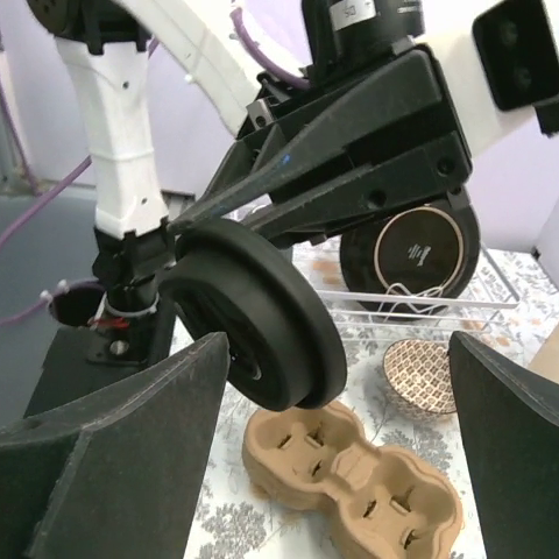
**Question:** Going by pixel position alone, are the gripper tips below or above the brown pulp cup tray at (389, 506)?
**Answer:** above

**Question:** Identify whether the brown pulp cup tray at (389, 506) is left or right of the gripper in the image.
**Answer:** right

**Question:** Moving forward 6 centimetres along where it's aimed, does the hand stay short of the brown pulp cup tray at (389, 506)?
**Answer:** no

